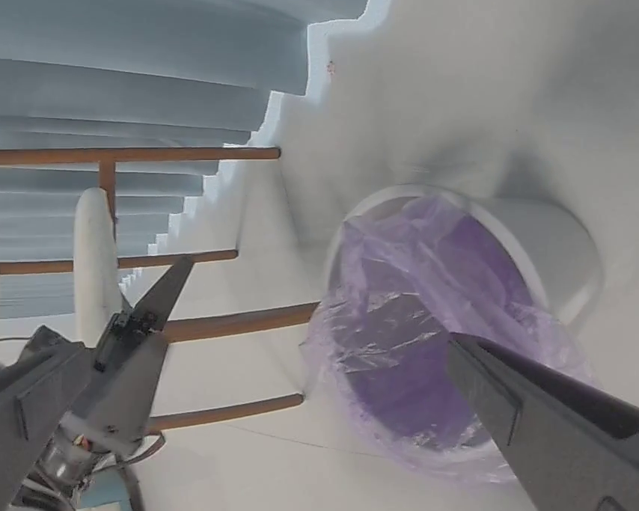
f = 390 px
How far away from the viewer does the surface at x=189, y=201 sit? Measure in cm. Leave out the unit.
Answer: 126.8
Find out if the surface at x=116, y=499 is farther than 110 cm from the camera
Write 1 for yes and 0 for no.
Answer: 1
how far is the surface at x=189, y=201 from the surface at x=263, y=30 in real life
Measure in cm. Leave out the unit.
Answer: 76.0
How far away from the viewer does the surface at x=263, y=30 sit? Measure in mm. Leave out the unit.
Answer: 633
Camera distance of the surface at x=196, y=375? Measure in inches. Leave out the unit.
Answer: 55.5
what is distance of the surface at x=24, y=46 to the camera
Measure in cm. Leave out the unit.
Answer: 41.1
